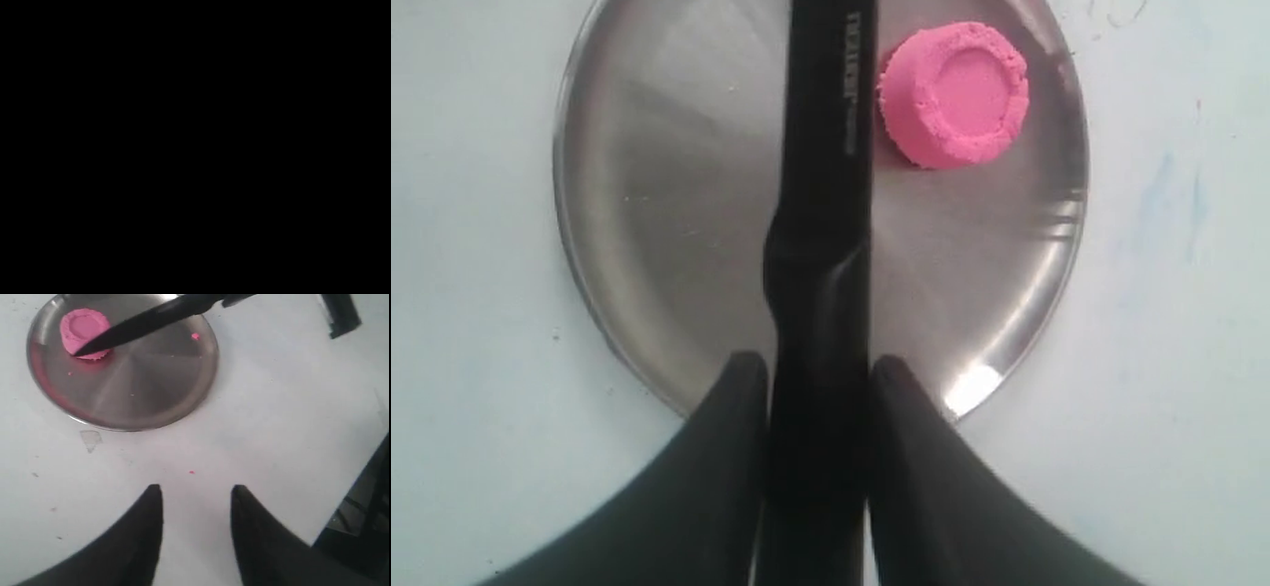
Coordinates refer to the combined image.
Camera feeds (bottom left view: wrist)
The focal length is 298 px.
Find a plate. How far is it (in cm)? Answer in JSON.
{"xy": [152, 386], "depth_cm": 41.8}
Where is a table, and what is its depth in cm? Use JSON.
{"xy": [191, 472], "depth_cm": 37.7}
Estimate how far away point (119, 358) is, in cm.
42.9
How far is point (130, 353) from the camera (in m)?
0.436
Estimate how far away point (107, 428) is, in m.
0.367
